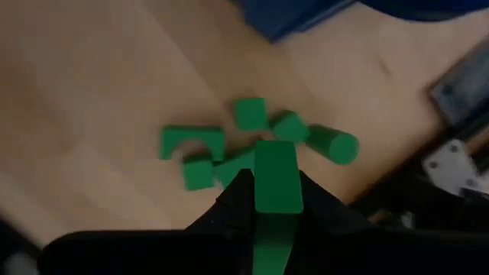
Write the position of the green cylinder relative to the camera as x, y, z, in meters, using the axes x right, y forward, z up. (0.076, 0.223, -0.003)
